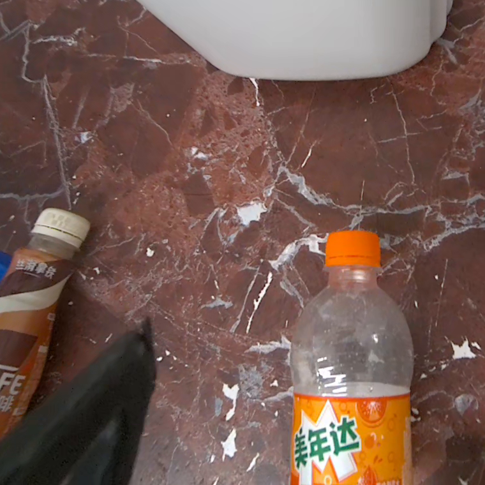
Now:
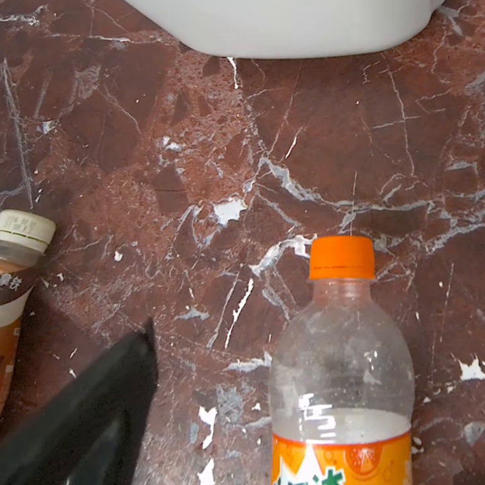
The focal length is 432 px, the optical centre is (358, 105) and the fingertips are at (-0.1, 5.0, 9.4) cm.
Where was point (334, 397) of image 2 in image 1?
[344, 372]
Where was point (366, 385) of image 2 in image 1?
[371, 363]
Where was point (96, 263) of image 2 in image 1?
[129, 258]
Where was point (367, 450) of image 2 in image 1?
[375, 403]
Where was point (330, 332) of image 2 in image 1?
[340, 318]
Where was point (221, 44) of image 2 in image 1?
[246, 66]
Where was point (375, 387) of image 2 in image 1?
[379, 365]
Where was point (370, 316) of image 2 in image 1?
[376, 301]
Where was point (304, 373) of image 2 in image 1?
[317, 352]
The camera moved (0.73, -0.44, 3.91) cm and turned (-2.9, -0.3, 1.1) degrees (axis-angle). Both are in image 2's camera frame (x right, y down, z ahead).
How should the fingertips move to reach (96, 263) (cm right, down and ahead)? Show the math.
Match in image 1: (129, 258)
Lens distortion: small
With the camera's turn undone = (129, 258) rotated by (2.9, 0.3, -1.1) degrees = (138, 238)
Disparity in x = 138 - 96 = 42 px
Pixels from centre = 138 - 358 = -220 px
Depth = (focal length * move right - pixels from centre * move ahead) / disparity = (432 * 0.73 - (-220) * 3.91) / 42 = (315.36 - (-860.2)) / 42 = 1175.56 / 42 = 28.0 cm
Right of the camera: about -16.9 cm
Down from the camera: about 9.6 cm
Offset = (right, down, depth) - fingertips = (-16.9, 9.6, 28.0) - (-0.1, 5.0, 9.4) = (-16.8, 4.6, 18.6) cm
Is that point where the fingertips would close? no
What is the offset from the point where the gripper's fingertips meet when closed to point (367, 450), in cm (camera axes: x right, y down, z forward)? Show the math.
Match in image 1: (375, 403)
Lens distortion: small
With the camera's turn undone = (375, 403) rotated by (2.9, 0.3, -1.1) degrees = (382, 371)
Disparity in y = 371 - 450 = -79 px
Pixels from centre = 371 - 105 = 266 px
Depth = (focal length * move down - pixels from centre * move ahead) / disparity = (432 * (-0.44) - 266 * 3.91) / (-79) = (-190.08 - 1040.06) / (-79) = -1230.14 / (-79) = 15.6 cm
Right of the camera: about 0.4 cm
Down from the camera: about 11.6 cm
Offset = (right, down, depth) - fingertips = (0.4, 11.6, 15.6) - (-0.1, 5.0, 9.4) = (0.5, 6.6, 6.2) cm
Is that point where the fingertips would close? no
